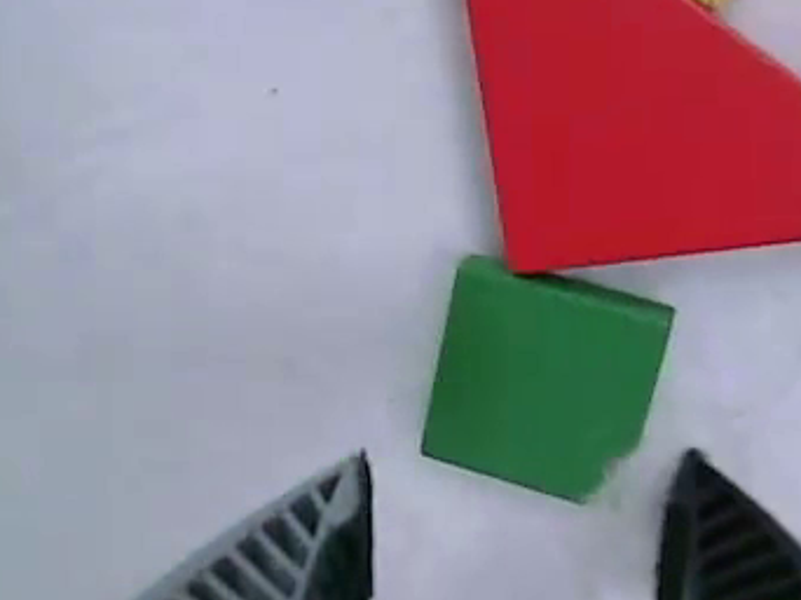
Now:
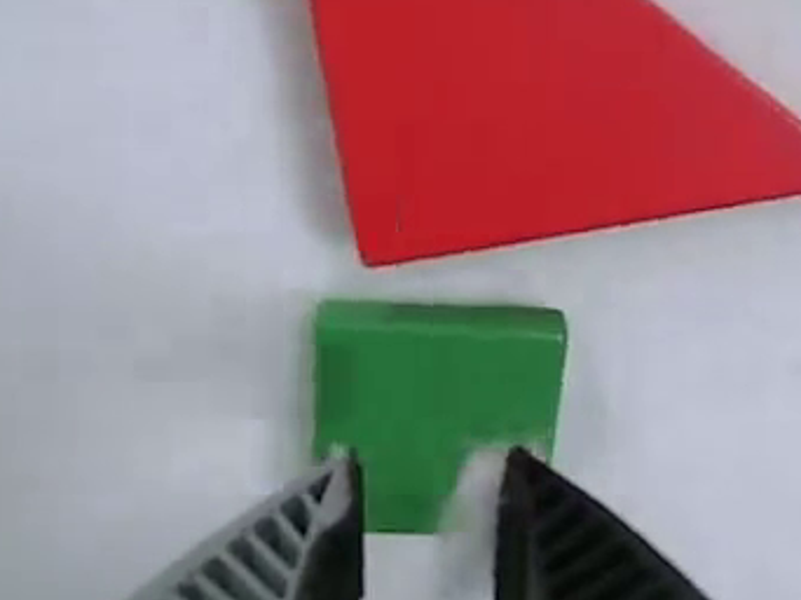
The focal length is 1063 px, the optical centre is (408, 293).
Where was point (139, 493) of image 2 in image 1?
[316, 460]
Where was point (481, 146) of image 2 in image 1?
[605, 161]
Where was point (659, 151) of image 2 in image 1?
[765, 173]
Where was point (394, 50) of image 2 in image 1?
[535, 77]
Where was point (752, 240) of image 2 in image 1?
out of view
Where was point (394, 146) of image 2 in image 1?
[533, 158]
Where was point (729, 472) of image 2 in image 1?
out of view
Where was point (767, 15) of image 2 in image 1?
out of view
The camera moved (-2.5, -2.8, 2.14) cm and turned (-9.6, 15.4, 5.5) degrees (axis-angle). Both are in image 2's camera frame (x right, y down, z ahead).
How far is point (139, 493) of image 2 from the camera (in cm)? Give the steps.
Same point in image 1: (316, 460)
Lens distortion: small
With the camera's turn undone = (316, 460) rotated by (9.6, -15.4, -5.5) degrees = (26, 307)
Parallax in y = 307 − 493 = -186 px
Pixels from centre = 307 − 293 = 14 px
Depth = (focal length × move down − pixels from centre × move ahead) ÷ parallax = (1063 × (-2.8) − 14 × 2.14) ÷ (-186) = (-2976.4 − 29.96) ÷ (-186) = -3006.36 ÷ (-186) = 16.2 cm
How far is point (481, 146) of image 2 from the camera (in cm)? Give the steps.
Same point in image 1: (605, 161)
Lens distortion: small
With the camera's turn undone = (605, 161) rotated by (9.6, -15.4, -5.5) degrees = (296, -29)
Parallax in x = 296 − 481 = -185 px
Pixels from centre = 296 − 408 = -112 px
Depth = (focal length × move right − pixels from centre × move ahead) ÷ parallax = (1063 × (-2.5) − (-112) × 2.14) ÷ (-185) = (-2657.5 − (-239.68)) ÷ (-185) = -2417.82 ÷ (-185) = 13.1 cm
